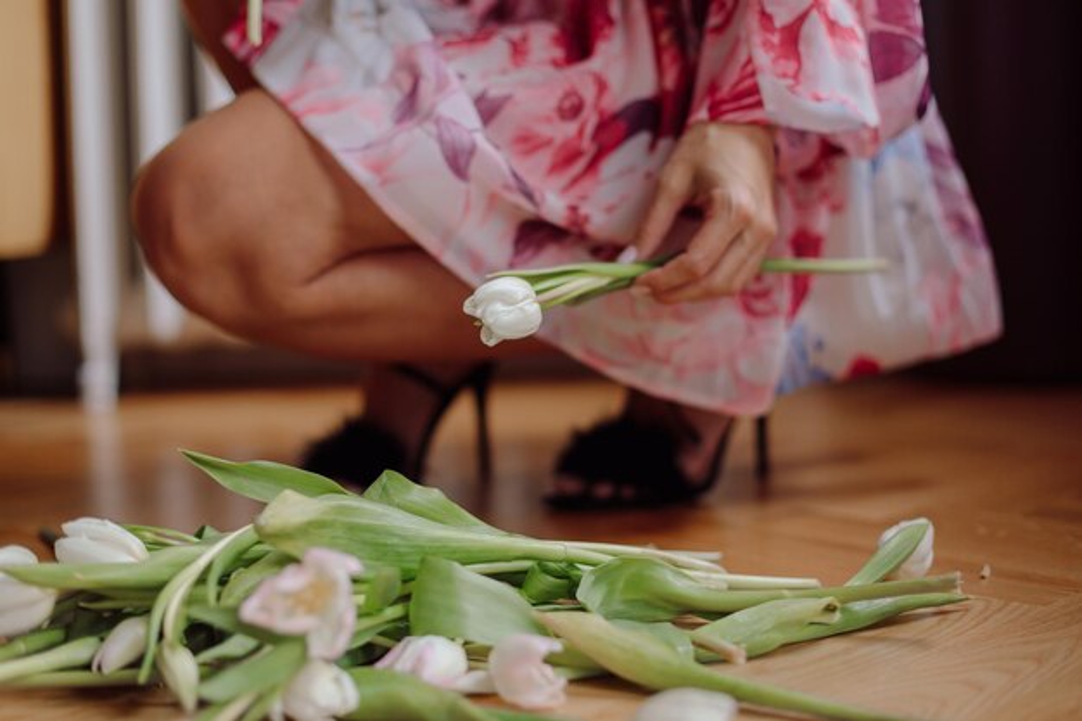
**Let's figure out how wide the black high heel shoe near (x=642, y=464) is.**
approximately 0.08 meters

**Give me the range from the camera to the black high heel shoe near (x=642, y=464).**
approximately 2.03 meters

